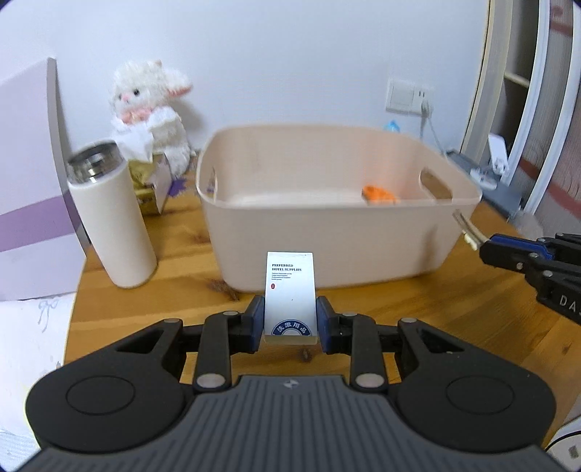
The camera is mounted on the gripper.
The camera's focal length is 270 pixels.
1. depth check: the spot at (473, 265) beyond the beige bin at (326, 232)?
Yes.
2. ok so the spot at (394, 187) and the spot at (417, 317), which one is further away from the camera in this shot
The spot at (394, 187).
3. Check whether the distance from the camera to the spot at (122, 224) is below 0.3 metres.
Yes.
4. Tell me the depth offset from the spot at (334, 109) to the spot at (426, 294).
-0.311 metres.
